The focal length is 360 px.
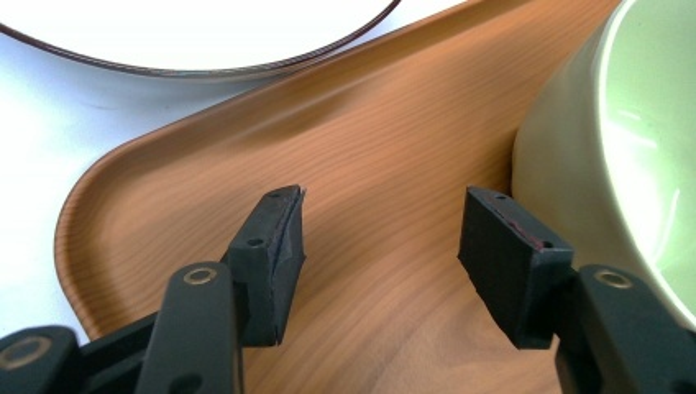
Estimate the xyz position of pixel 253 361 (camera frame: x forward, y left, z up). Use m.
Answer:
(0.119, 0.031, -0.055)

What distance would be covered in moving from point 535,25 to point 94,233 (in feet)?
0.700

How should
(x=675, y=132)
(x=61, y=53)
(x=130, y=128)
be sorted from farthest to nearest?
(x=675, y=132) > (x=130, y=128) > (x=61, y=53)

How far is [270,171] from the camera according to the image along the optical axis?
5.25 inches

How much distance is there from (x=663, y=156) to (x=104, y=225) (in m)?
0.231

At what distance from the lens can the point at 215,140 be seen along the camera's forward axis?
129 mm

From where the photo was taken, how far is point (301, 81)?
0.135m

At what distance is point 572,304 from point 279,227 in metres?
0.061

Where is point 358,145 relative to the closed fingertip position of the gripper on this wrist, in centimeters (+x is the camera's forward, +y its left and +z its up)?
(3.1, 0.6, 2.7)

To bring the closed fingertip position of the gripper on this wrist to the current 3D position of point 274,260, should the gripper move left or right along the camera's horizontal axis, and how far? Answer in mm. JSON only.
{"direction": "left", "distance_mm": 26}

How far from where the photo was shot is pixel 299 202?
0.317 feet

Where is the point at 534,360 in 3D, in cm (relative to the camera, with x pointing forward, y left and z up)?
(14.2, -7.6, -6.6)

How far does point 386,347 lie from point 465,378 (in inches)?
1.32

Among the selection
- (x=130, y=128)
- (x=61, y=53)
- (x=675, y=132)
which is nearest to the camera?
(x=61, y=53)

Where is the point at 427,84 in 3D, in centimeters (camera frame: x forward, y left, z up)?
(15.7, -3.6, 4.9)

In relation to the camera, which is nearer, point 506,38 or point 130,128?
point 130,128

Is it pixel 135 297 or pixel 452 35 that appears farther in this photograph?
pixel 452 35

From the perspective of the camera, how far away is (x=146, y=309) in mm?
115

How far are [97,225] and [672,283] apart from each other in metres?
0.226

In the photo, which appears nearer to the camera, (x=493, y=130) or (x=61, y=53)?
(x=61, y=53)

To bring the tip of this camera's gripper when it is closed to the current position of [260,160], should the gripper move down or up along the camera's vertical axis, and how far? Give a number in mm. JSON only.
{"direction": "up", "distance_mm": 20}

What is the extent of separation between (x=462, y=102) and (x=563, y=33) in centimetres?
7.7

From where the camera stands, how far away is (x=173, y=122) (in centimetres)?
12.0

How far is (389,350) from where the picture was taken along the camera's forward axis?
0.425 feet

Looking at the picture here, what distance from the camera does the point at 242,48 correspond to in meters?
0.130

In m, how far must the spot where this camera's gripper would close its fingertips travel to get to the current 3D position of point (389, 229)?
0.028

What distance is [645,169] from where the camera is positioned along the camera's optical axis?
163mm
